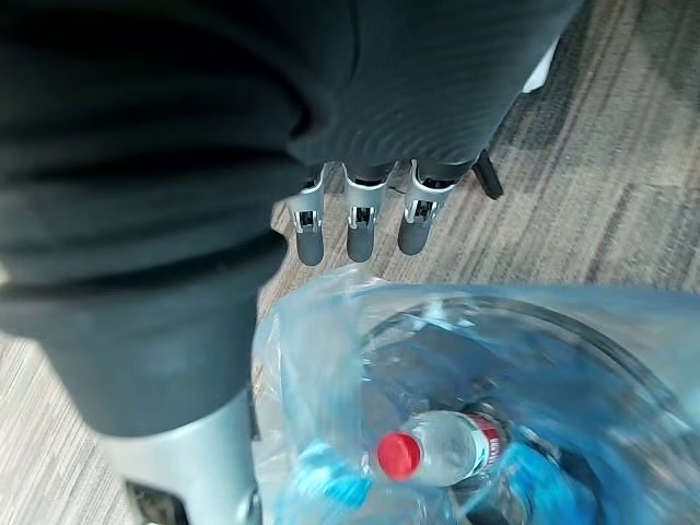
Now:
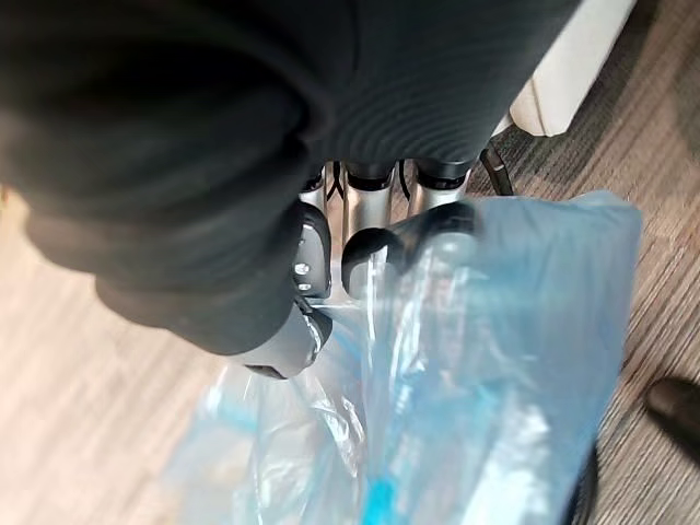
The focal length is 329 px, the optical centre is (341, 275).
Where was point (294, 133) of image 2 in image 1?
on the gripper
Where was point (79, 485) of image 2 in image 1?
out of view
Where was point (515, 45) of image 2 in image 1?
on the gripper
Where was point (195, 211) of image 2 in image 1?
on the gripper
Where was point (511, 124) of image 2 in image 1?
hidden
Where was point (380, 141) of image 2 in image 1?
on the gripper
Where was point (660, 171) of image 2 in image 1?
[646, 116]
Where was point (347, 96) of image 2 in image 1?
on the gripper
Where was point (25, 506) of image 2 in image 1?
out of view
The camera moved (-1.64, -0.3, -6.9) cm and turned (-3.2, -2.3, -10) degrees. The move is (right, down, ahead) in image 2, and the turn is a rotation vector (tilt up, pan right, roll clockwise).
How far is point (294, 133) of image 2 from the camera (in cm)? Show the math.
Same point in image 1: it moves with the camera, so can't triangulate
Depth ≈ 5.3 cm
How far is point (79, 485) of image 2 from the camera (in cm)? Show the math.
Same point in image 1: out of view, so can't triangulate
Depth ≈ 87.7 cm
